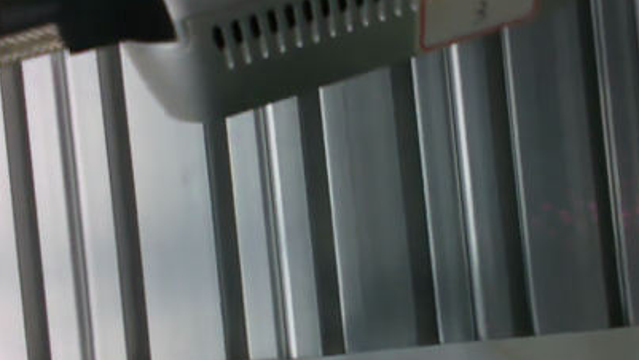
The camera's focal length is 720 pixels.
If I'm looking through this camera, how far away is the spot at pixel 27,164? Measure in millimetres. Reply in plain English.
Seen from the camera, the spot at pixel 27,164 lies at a depth of 300 mm.
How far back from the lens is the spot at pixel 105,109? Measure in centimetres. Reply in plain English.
The range from the camera to the spot at pixel 105,109 is 30.0 cm.
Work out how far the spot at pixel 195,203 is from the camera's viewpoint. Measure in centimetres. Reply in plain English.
The spot at pixel 195,203 has a depth from the camera of 29.9 cm.
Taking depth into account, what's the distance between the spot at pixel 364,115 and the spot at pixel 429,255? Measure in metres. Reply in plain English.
Between the spot at pixel 364,115 and the spot at pixel 429,255, the distance is 0.065 m.
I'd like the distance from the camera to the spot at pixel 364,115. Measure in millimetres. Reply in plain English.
The spot at pixel 364,115 is at a depth of 300 mm.
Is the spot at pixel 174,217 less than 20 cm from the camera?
No
